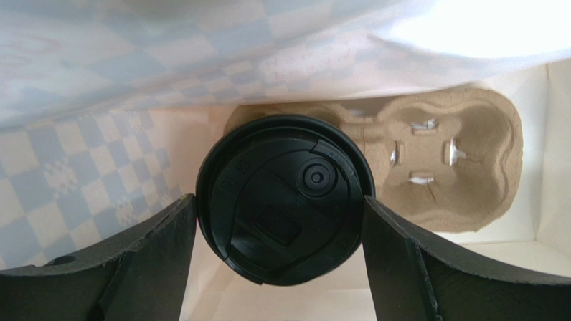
Which is nearer in depth, the brown moulded pulp carrier at pixel (x=474, y=185) or the small coffee cup at pixel (x=283, y=188)? Tell me briefly. Answer: the small coffee cup
In this image, which is closer: the point at (x=404, y=303) or the point at (x=496, y=193)? Answer in a sentence. Answer: The point at (x=404, y=303) is the nearer one.
Kindly provide the distance between the brown moulded pulp carrier at pixel (x=474, y=185) and the small coffee cup at pixel (x=283, y=188). Answer in a sentence. Answer: My estimate is 19.0 cm.
Tell me the distance between the camera and the point at (x=207, y=199). Tell me briefly. Answer: 14.0 cm or so.
